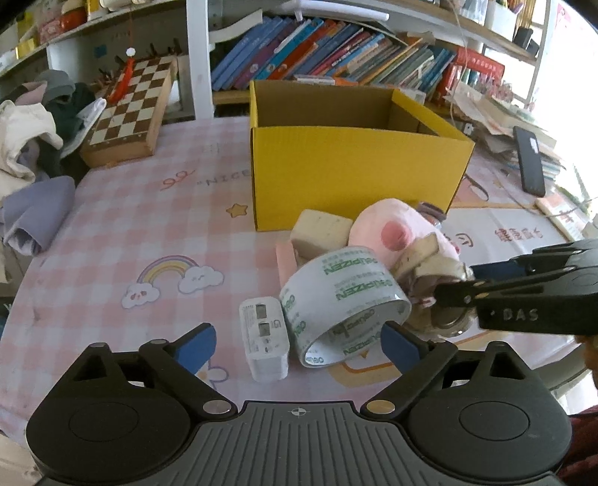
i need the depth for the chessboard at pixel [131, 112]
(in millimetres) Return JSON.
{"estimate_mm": 389}
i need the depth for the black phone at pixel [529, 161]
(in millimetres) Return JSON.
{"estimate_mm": 437}
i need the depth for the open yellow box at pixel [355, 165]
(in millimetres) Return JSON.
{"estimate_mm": 250}
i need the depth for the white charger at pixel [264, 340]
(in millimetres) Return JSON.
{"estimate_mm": 161}
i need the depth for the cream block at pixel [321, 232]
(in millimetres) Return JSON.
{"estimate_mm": 263}
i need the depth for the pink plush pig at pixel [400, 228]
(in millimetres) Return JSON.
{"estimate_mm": 195}
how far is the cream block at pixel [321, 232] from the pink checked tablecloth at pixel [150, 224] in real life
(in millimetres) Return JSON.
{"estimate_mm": 203}
